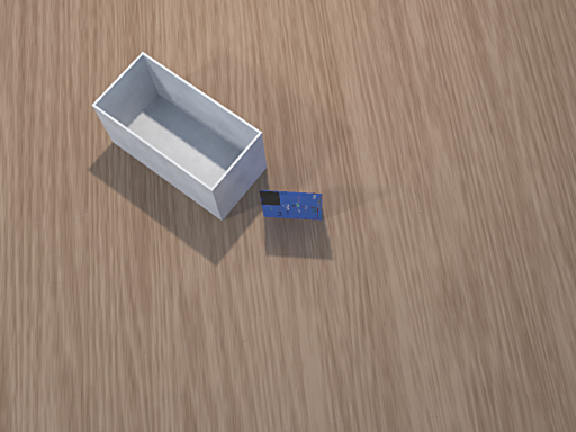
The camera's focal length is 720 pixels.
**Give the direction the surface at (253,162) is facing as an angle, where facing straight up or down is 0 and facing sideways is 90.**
90°

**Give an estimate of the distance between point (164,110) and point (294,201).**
26.7 cm

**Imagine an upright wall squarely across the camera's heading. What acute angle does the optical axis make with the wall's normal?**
69°

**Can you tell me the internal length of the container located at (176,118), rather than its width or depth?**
20.3 cm

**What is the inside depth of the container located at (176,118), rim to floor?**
10.6 cm

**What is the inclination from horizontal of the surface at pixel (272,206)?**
90°

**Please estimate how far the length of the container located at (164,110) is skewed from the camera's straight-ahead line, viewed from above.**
48°

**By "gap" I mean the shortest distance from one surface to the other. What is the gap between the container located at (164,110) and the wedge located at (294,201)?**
3.2 cm

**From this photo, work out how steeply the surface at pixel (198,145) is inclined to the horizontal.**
0°

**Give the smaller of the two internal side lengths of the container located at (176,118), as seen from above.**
9.7 cm

